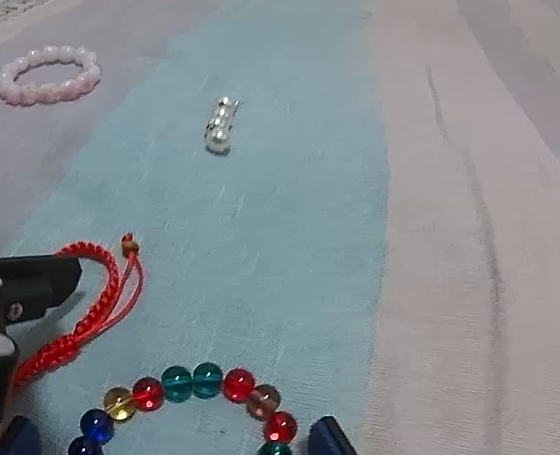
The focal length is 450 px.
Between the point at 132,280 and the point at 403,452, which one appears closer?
the point at 403,452

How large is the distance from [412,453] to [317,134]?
160 mm

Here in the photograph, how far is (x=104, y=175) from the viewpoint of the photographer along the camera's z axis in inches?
7.26

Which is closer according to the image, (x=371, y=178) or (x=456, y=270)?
(x=456, y=270)

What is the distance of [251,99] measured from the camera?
0.809 ft

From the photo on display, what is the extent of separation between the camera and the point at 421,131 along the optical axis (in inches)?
10.16

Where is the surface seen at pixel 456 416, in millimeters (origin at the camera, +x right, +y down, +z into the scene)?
(63, 60, 133)

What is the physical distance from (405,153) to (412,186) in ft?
0.10

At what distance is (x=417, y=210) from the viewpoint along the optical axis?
200 mm

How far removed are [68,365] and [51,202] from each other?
78 millimetres

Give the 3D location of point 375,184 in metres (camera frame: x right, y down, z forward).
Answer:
(0.046, -0.021, 0.208)

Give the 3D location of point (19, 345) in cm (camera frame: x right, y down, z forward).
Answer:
(-8.4, 3.7, 12.3)

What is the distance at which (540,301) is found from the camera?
0.18 m

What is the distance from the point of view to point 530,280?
0.18m

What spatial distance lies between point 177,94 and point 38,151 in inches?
3.37

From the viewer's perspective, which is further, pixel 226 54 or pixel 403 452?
pixel 226 54

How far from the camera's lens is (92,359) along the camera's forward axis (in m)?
0.13

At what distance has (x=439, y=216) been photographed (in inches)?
7.90

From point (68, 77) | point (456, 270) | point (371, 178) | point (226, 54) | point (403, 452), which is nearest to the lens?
point (403, 452)

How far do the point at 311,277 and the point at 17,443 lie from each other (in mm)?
114

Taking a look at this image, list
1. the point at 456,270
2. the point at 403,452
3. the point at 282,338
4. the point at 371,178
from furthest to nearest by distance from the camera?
the point at 371,178 > the point at 456,270 > the point at 282,338 > the point at 403,452

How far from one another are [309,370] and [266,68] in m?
0.21

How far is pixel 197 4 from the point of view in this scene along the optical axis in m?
0.40
